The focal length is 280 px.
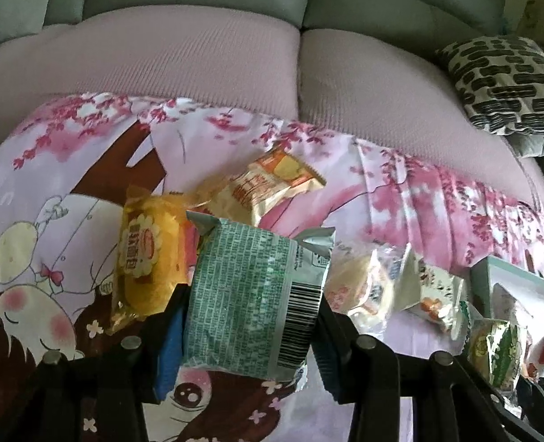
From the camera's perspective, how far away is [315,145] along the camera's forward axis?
303 mm

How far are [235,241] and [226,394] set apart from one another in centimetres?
12.4

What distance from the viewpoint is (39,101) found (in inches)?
12.47

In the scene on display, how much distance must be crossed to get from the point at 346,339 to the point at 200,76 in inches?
16.58

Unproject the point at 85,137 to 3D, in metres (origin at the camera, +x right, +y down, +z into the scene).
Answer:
(-0.209, -0.096, 0.247)

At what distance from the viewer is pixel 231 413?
0.497 ft

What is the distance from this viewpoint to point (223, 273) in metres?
0.102

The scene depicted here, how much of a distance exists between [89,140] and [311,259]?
0.279 metres

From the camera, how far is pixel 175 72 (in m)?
0.377

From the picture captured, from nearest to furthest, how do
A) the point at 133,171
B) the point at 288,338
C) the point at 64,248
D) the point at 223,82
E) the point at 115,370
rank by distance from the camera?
the point at 115,370, the point at 288,338, the point at 64,248, the point at 133,171, the point at 223,82

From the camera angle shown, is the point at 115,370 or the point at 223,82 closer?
the point at 115,370

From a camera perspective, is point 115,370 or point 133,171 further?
point 133,171

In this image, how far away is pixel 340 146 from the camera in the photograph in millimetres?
314

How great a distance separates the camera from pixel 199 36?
18.31 inches

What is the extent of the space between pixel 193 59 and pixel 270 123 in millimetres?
233

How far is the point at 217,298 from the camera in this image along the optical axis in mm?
100

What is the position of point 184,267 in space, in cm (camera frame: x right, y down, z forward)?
(-5.9, 3.2, 17.7)

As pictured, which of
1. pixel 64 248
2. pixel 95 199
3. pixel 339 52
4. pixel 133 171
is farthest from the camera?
pixel 339 52

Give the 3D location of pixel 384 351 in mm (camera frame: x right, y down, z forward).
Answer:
(35, 40, 73)

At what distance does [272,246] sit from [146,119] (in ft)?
0.839

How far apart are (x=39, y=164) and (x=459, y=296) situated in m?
0.464

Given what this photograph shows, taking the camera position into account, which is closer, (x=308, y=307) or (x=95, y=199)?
(x=308, y=307)

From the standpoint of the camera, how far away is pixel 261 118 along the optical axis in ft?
1.036
